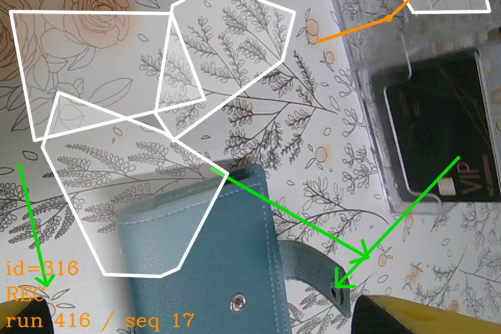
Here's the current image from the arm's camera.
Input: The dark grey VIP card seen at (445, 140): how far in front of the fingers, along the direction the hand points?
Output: approx. 14.6 centimeters
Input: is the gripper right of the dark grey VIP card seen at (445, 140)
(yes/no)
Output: no
